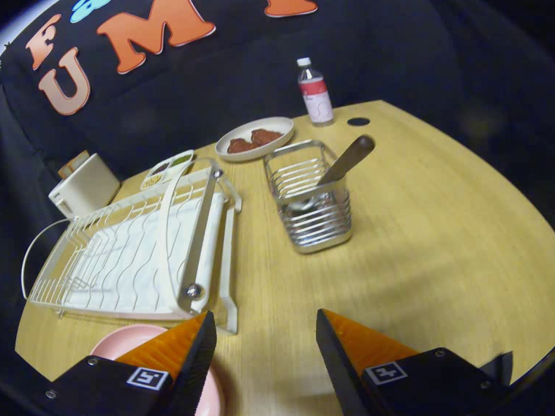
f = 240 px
the small dish at (167, 167) behind the plastic bottle at (315, 92) (depth) ... 13 centimetres
pixel (374, 94) behind the pink plate at (129, 342) (depth) ... 43 centimetres
the white box at (84, 186) behind the spoon at (346, 160) (depth) ... 32 centimetres
pixel (325, 271) behind pixel (363, 153) (depth) ... 7 centimetres
pixel (131, 104) z-depth ... 61 centimetres
proximity winner pixel (440, 344) vs the wooden table at (429, 253) ... pixel (440, 344)
the white dish rack at (129, 256) camera range ... 34 centimetres
